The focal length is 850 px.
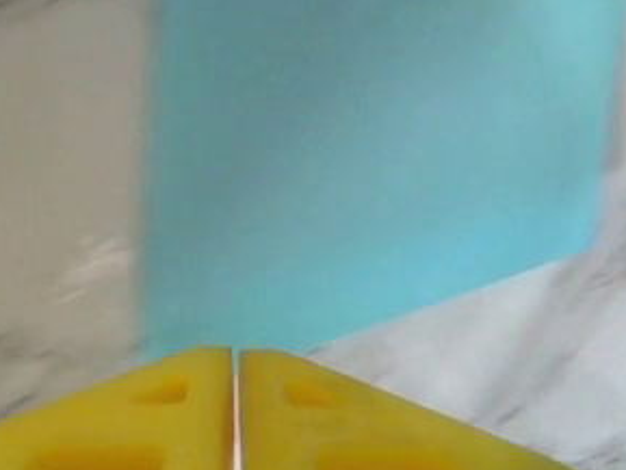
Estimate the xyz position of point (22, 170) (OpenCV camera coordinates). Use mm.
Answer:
(-32, -7, 90)

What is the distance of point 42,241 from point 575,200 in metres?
0.11

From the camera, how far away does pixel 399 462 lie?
7.3cm

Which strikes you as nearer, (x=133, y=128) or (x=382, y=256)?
(x=133, y=128)

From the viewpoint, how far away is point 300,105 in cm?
11.3

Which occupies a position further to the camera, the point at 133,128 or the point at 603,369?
the point at 603,369

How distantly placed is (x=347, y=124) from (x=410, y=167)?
0.02m

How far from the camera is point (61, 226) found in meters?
0.10

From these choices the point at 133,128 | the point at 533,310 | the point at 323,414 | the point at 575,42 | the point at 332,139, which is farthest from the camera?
the point at 533,310

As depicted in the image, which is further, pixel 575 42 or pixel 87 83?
pixel 575 42

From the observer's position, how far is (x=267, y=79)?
0.353ft

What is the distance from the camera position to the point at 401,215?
0.14 metres

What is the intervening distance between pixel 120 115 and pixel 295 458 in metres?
0.04

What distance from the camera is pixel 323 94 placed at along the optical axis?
115 mm

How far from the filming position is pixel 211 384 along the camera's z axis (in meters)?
0.08

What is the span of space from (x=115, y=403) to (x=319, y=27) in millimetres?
56

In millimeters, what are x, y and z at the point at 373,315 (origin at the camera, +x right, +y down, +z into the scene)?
(10, 13, 143)

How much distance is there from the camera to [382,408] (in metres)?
0.08

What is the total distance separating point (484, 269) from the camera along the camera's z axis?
159 millimetres

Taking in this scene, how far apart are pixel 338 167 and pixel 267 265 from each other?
1.7cm

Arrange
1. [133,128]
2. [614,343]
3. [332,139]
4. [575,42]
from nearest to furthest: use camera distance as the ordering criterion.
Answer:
[133,128]
[332,139]
[575,42]
[614,343]

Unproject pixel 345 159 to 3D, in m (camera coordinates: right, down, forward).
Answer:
(0.005, -0.011, 0.123)

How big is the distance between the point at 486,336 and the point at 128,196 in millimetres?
90
